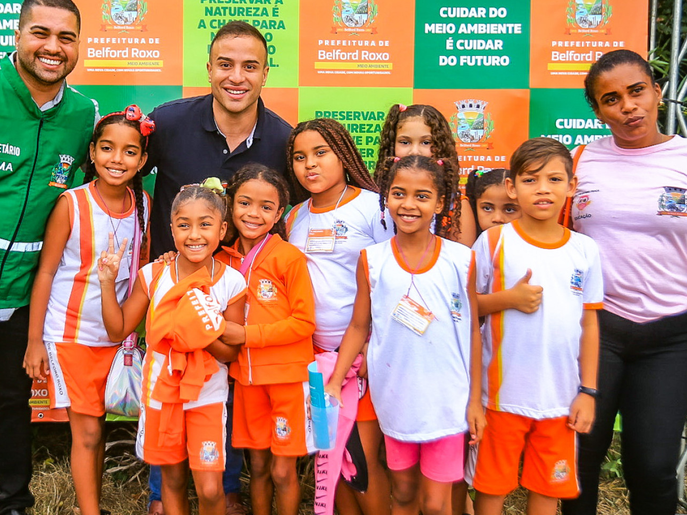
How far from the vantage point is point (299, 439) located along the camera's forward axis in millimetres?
2570

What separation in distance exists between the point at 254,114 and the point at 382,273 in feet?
3.86

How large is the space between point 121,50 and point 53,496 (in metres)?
2.56

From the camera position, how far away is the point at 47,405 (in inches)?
138

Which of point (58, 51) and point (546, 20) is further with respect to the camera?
point (546, 20)

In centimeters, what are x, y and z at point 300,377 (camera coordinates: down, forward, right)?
(50, 258, -18)

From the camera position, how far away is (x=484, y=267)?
2.60 meters

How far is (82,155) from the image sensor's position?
2957mm

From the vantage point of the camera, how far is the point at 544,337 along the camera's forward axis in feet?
8.09

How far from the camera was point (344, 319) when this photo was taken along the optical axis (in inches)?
107

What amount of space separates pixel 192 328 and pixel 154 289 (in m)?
0.32

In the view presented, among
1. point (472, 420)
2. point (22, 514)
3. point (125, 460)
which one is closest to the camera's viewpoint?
point (472, 420)

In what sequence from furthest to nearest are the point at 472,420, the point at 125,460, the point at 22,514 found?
the point at 125,460, the point at 22,514, the point at 472,420

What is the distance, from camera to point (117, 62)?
3569 millimetres

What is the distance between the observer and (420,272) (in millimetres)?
2428

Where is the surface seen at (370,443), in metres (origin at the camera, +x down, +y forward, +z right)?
(0.81, 2.70, 0.12)

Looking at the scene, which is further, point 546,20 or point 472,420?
point 546,20

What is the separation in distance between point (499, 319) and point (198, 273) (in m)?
1.24

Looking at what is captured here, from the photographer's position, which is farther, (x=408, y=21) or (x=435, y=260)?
(x=408, y=21)

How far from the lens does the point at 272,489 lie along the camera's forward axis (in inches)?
109

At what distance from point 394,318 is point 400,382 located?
0.81 ft

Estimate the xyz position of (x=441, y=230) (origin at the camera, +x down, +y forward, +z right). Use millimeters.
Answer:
(-115, 2697, 414)

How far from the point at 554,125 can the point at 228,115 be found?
1.94m
